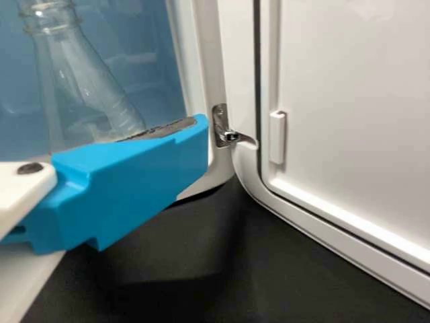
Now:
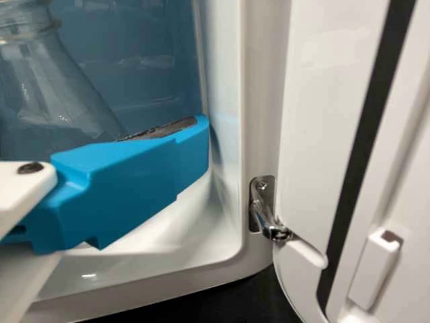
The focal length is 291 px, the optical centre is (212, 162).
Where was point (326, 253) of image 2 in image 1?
[256, 138]
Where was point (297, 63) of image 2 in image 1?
[225, 27]
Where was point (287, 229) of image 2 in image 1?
[236, 133]
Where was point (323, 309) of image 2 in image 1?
[261, 178]
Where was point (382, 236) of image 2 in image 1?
[277, 113]
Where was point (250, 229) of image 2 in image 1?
[217, 145]
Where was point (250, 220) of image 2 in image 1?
[216, 138]
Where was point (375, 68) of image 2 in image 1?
[255, 22]
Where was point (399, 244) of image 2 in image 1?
[285, 115]
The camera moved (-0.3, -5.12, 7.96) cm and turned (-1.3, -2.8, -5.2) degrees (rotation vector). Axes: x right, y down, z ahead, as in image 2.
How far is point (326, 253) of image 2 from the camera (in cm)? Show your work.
In image 1: (256, 138)
Lens distortion: small
Without the rotation = (256, 138) rotated by (1.3, 2.8, 5.2) degrees = (273, 136)
Disparity in y = 136 - 253 = -117 px
Pixels from centre = 136 - 162 = -26 px
Depth = (focal length * move down - pixels from centre * move ahead) / disparity = (291 * (-5.12) - (-26) * 7.96) / (-117) = (-1489.92 - (-206.96)) / (-117) = -1282.96 / (-117) = 11.0 cm
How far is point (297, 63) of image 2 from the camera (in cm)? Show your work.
In image 1: (225, 27)
Lens distortion: small
Without the rotation = (225, 27) rotated by (1.3, 2.8, 5.2) degrees = (252, 21)
Disparity in x = 252 - 297 = -45 px
Pixels from centre = 252 - 212 = 40 px
Depth = (focal length * move right - pixels from centre * move ahead) / disparity = (291 * (-0.3) - 40 * 7.96) / (-45) = (-87.3 - 318.4) / (-45) = -405.7 / (-45) = 9.0 cm
